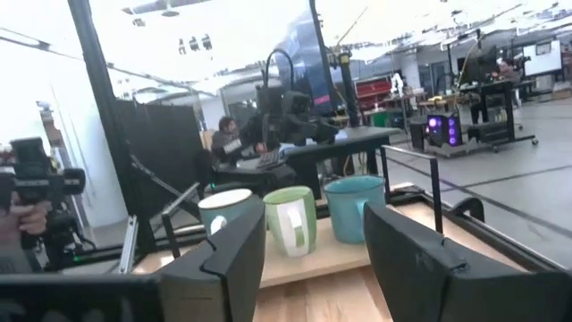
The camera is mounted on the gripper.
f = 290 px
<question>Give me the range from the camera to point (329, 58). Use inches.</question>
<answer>57.7 inches</answer>
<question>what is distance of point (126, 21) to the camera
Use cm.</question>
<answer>398.1 centimetres</answer>
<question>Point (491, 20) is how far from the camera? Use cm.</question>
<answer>487.1 centimetres</answer>
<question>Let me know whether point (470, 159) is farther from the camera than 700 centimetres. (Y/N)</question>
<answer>N</answer>
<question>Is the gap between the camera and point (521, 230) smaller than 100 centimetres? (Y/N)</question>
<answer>N</answer>
